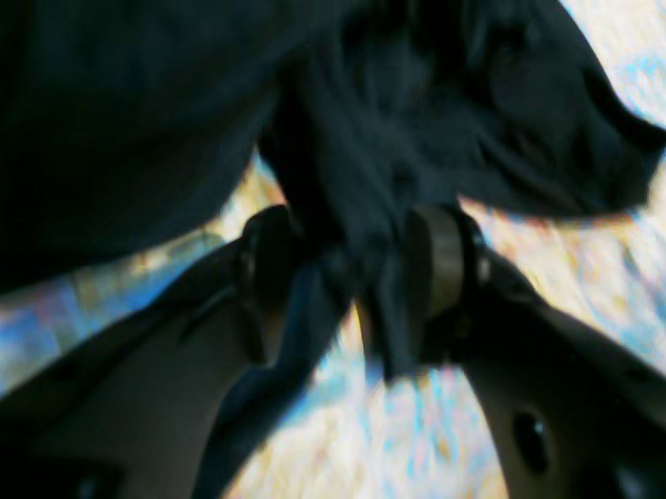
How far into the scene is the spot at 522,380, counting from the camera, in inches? Somewhere near 2.8 inches.
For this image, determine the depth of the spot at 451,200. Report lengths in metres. The depth is 0.224 metres.
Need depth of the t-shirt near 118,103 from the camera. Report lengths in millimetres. That's 177 millimetres.
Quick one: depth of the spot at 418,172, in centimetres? 22.1 centimetres or so.
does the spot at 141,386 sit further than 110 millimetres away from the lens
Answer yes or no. no
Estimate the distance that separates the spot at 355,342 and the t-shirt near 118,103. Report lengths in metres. It comes to 0.161 metres.
